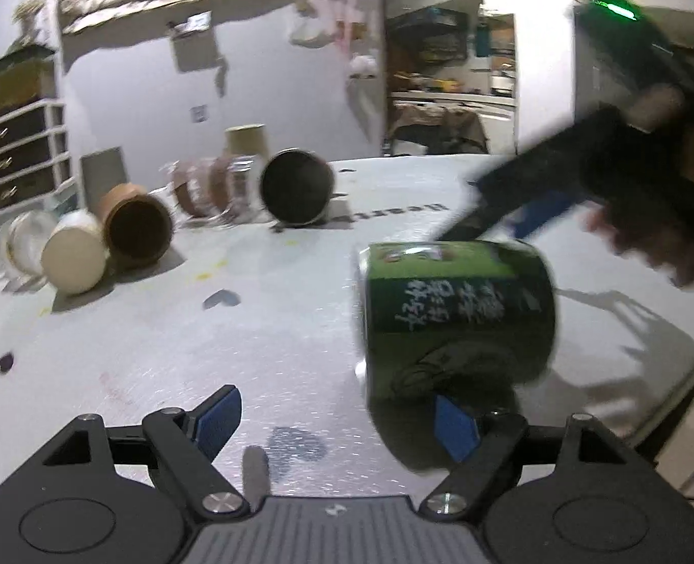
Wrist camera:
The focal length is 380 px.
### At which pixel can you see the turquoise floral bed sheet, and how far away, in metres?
I can't see the turquoise floral bed sheet here.

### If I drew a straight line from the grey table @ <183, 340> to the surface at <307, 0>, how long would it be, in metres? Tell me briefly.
Looks like 1.332 m.

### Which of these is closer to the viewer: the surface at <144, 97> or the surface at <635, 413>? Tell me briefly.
Pretty sure it's the surface at <635, 413>.

